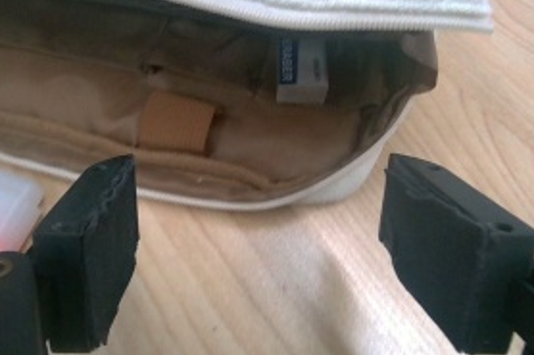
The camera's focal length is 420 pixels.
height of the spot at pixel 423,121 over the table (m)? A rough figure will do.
0.00 metres

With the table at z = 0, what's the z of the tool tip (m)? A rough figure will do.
0.04 metres

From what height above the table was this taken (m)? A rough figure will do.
0.14 metres

